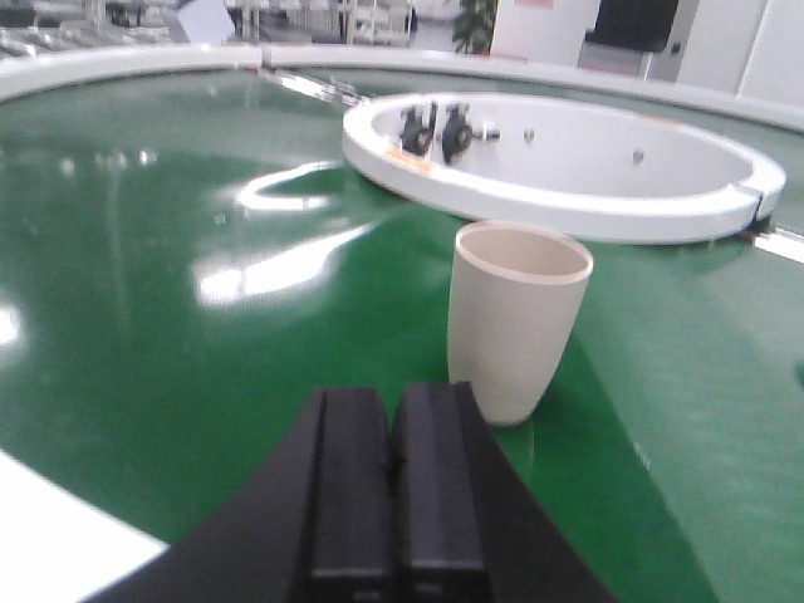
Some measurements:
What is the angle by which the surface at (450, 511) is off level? 11°
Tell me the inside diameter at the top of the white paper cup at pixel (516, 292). 3 inches
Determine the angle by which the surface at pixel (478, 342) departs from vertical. 6°
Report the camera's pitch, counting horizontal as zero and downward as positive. 29°
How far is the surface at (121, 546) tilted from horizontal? 0°
